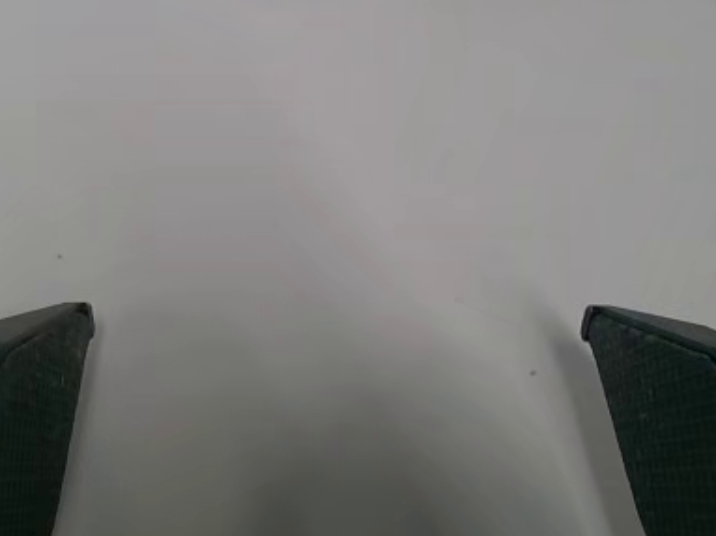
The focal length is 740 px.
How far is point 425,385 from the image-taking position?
11.2 centimetres

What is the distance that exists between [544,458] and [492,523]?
0.54 inches

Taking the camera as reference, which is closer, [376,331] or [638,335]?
[638,335]

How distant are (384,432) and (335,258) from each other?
3.3 cm

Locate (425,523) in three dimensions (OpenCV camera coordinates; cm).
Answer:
(0.8, 3.3, 9.6)

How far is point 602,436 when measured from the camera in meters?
0.11

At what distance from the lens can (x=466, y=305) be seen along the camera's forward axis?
12.4 centimetres

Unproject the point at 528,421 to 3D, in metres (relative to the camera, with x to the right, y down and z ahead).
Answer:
(0.024, 0.022, 0.111)

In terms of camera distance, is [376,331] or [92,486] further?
[376,331]

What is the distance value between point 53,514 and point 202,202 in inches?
2.52

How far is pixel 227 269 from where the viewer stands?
0.12m

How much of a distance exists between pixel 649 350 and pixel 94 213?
8.6cm

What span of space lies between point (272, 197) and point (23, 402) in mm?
69

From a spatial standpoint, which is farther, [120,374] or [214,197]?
[214,197]

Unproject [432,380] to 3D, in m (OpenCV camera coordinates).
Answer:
(0.011, 0.017, 0.113)

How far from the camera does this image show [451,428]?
0.353 feet

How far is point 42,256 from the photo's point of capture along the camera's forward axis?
112 millimetres

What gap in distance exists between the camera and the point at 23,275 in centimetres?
10.9

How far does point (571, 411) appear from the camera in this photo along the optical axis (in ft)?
0.37

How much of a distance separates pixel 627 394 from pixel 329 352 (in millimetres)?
42

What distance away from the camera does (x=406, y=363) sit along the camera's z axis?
4.51 inches
